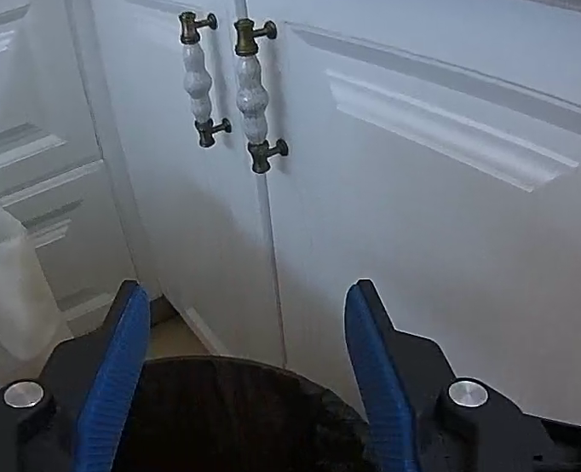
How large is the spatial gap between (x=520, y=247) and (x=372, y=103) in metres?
0.119

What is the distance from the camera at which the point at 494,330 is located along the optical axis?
0.294m

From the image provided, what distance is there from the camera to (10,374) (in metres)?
0.436

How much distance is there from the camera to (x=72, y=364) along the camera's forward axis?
0.089 m

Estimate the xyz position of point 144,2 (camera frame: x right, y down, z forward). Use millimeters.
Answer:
(-150, -240, 489)

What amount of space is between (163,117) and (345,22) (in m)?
0.342

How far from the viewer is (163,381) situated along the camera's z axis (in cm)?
41.3

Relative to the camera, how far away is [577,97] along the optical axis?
19.1cm

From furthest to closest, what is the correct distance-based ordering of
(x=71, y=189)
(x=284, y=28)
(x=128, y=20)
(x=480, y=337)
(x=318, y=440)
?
(x=71, y=189), (x=128, y=20), (x=318, y=440), (x=284, y=28), (x=480, y=337)

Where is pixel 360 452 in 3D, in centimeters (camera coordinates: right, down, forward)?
(5.0, 15.1, 34.1)

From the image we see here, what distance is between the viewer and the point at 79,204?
30.78 inches

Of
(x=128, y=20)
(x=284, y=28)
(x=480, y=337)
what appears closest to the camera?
(x=480, y=337)

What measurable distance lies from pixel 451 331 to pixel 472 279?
5.0cm

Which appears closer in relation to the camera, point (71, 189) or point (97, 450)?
point (97, 450)

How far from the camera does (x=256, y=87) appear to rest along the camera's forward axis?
35.5 centimetres

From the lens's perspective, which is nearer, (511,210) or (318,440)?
(511,210)

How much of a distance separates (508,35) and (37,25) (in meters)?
0.627

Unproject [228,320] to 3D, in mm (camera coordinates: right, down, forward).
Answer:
(-82, 115, 699)

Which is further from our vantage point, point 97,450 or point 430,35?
point 430,35

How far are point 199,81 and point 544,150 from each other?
0.908ft

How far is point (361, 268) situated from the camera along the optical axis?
384 millimetres

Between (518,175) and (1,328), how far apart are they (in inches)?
17.20

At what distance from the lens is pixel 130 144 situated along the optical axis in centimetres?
72.5
